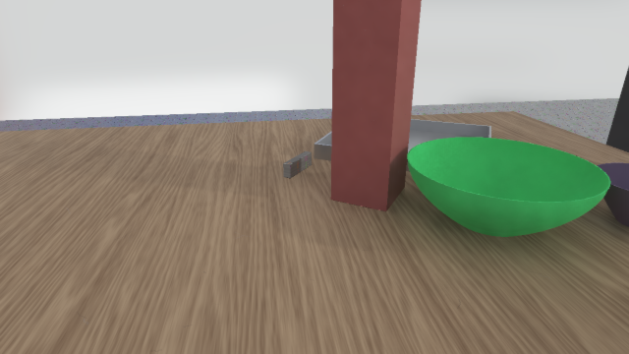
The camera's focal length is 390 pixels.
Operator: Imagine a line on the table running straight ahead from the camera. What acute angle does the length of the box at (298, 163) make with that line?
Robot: 29 deg
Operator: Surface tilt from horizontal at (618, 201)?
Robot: 58 deg
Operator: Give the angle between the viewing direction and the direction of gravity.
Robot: 68 deg
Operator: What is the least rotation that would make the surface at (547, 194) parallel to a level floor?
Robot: 43 deg
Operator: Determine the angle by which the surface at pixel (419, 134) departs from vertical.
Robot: 88 deg
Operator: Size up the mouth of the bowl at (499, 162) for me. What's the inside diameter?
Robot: 16.6 cm
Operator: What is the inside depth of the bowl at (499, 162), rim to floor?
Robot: 5.6 cm
